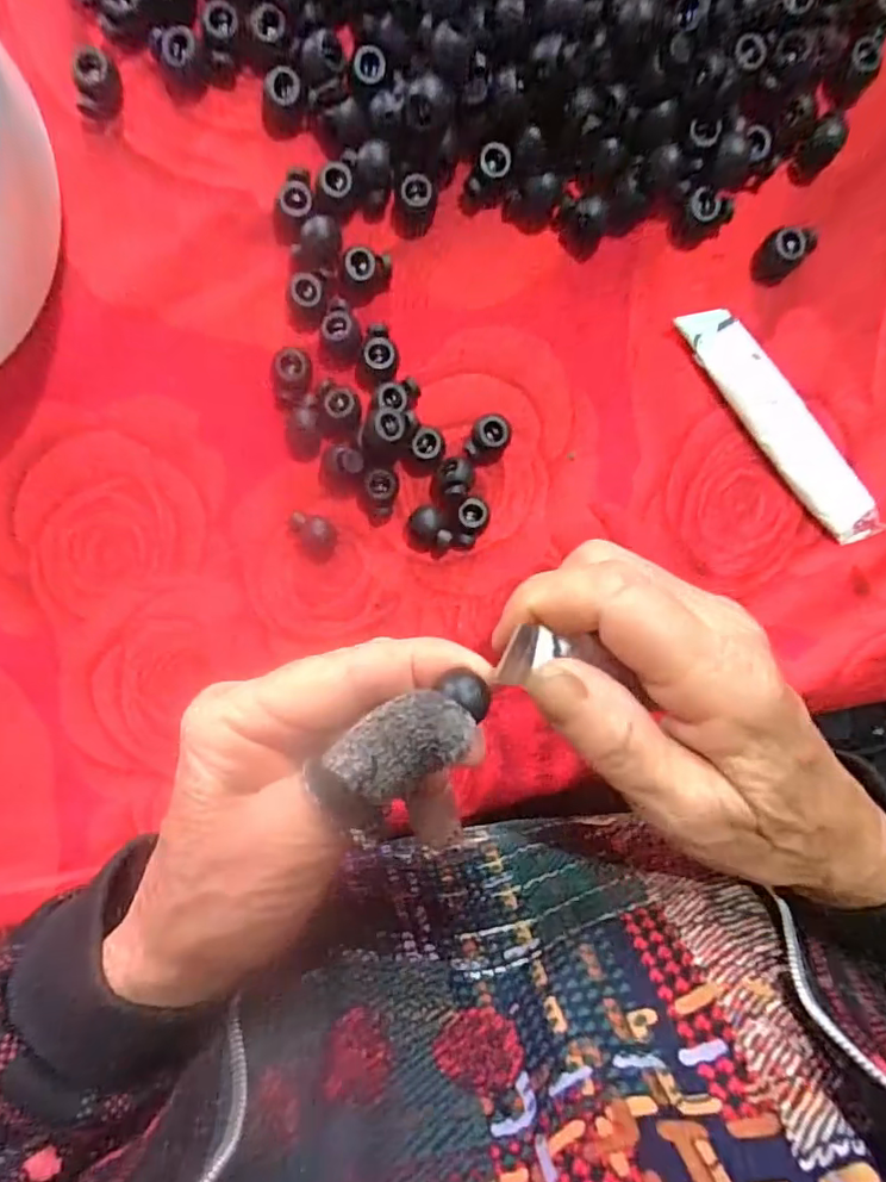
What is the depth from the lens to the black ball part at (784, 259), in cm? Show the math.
Edges: (754, 281), (808, 228)
Real size parallel to the image plane ≈ 2.9 cm
Apparent size = sqrt((808 - 754)^2 + (281 - 228)^2) = 76 px
Focal length ≈ 660 px
Distance from the camera = focal length * real size / apparent size = 660 * 2.9 / 76 = 25.2 cm
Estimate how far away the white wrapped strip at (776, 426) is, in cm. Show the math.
Edges: (698, 312), (864, 538)
Real size parallel to the image plane ≈ 11.0 cm
Apparent size = sqrt((864 - 698)^2 + (538 - 312)^2) = 280 px
Distance from the camera = focal length * real size / apparent size = 660 * 11.0 / 280 = 25.9 cm
